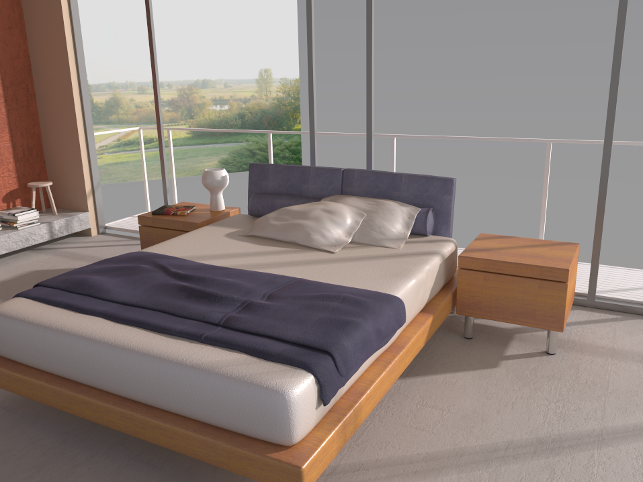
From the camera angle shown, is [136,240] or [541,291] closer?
[541,291]

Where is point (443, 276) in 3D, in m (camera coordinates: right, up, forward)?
(0.76, -0.22, 3.74)

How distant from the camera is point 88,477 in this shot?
8.45 feet

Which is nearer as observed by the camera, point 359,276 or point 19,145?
point 359,276

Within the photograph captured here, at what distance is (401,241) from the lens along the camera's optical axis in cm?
386

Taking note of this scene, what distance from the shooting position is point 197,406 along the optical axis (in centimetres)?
237

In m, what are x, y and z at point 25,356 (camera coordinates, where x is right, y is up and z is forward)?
(-1.43, -0.56, 2.85)

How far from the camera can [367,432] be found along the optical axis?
2.86m

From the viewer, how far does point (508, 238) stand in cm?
396

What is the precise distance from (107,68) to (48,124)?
1668cm

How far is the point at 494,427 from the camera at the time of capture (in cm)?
288

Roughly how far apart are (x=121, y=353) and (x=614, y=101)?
3.33 m

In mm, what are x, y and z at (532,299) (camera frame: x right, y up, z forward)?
(1229, -338, 3494)

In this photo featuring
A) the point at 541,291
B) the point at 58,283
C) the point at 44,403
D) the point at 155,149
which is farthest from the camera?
the point at 155,149

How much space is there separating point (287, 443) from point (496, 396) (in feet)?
4.58

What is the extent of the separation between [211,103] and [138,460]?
21.7m

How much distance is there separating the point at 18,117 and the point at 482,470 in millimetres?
5655

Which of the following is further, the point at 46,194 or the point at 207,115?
the point at 207,115

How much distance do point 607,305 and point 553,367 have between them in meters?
1.04

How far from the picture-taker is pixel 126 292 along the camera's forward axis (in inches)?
120

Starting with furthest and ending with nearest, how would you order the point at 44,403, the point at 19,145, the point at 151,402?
the point at 19,145
the point at 44,403
the point at 151,402

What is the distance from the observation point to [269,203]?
452 cm

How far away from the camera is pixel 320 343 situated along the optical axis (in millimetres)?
2450
